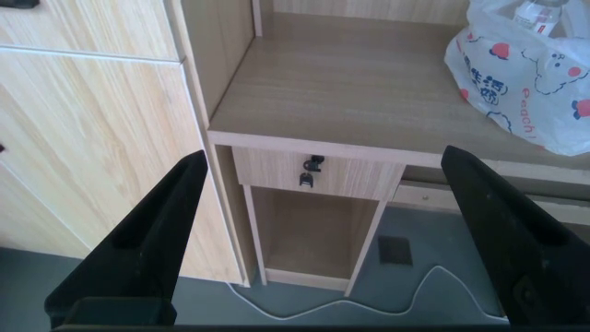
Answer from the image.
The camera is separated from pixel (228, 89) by 50.3 cm.
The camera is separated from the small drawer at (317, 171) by 46.4 cm.
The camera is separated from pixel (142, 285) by 7.9 cm.
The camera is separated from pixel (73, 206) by 65.4 cm.
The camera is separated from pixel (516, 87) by 40.6 cm.
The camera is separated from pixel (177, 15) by 33.3 cm.
